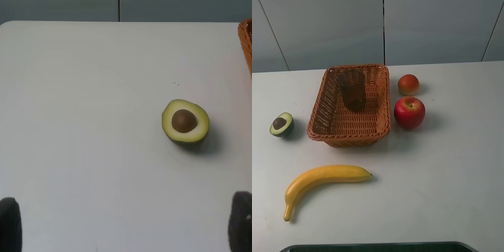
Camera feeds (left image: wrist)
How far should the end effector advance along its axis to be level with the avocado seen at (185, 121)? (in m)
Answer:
Something like 0.279 metres.
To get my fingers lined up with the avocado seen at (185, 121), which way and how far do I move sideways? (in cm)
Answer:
My estimate is 8.9 centimetres to the right.
